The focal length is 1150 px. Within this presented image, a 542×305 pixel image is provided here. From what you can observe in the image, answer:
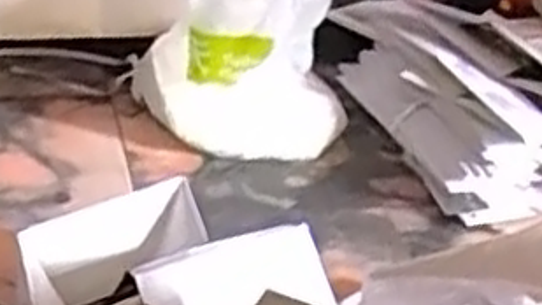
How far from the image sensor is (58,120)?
6.432ft

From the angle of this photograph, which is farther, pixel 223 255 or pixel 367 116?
pixel 367 116

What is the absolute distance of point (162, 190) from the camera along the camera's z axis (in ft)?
4.787

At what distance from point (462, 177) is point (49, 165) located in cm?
64.3

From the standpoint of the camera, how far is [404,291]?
83.9 centimetres

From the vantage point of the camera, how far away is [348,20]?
2.050m

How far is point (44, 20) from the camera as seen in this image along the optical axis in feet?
6.562

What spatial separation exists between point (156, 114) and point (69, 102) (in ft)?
0.548

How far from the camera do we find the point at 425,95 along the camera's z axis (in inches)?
75.20

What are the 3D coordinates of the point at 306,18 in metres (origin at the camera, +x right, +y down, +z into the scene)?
(0.055, -0.212, 1.828)

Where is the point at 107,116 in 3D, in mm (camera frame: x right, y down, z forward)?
(-281, -62, 1975)

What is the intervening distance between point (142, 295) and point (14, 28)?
0.828 meters

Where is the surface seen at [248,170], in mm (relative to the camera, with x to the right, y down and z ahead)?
(-37, 30, 1869)

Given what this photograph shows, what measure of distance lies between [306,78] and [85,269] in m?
0.624

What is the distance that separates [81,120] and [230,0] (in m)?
0.366

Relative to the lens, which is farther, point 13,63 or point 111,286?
point 13,63

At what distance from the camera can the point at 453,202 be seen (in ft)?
5.883

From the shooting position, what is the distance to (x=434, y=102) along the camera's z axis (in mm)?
1897

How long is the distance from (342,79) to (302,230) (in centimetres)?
62.1

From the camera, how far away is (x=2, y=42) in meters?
1.995
